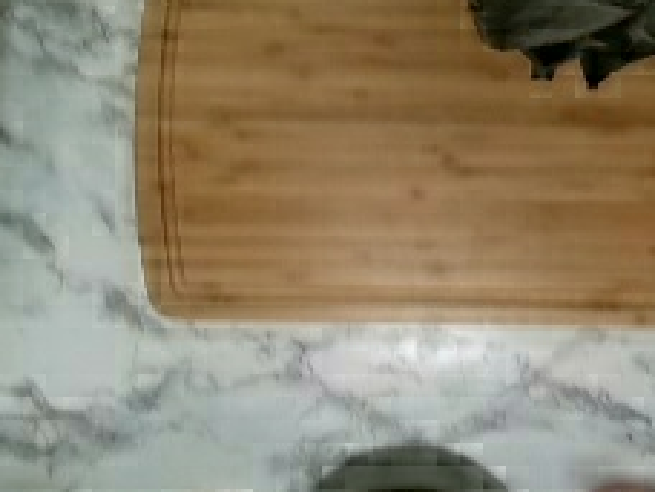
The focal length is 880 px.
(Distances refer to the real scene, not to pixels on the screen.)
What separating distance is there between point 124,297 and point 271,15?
0.210 meters

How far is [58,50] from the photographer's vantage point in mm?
620

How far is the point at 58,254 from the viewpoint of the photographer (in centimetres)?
61.1

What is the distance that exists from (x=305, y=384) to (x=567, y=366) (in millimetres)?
172

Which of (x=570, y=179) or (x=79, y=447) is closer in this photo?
(x=570, y=179)

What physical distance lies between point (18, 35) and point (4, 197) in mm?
110

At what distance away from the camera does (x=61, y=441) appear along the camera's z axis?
60.5 cm

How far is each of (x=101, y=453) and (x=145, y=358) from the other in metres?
0.067

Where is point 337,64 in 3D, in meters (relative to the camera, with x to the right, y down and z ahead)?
(0.007, -0.119, 0.580)

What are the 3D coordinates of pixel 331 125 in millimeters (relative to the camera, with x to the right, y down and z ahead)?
(3, -79, 577)

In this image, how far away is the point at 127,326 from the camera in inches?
23.73

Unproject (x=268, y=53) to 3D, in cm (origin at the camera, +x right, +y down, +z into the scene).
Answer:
(-3.8, -12.6, 58.5)

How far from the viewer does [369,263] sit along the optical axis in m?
0.568

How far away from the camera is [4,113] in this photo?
621 mm

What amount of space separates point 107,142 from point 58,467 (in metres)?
0.216

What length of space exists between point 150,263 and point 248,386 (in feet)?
0.336

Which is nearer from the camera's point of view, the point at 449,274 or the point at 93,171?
the point at 449,274

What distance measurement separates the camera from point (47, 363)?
0.608 metres

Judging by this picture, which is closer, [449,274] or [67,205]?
[449,274]

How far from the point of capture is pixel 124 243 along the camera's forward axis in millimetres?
606

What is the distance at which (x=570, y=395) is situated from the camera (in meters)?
0.572
